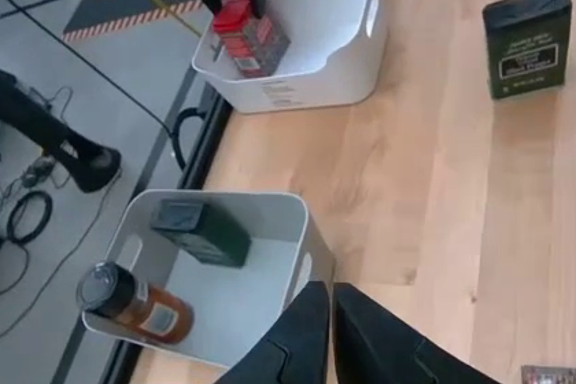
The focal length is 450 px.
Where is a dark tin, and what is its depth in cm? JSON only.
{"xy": [198, 231], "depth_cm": 37.2}
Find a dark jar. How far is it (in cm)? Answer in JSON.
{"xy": [129, 299], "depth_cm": 35.8}
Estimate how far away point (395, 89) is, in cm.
45.7
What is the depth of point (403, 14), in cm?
50.2
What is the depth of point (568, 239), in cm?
32.2
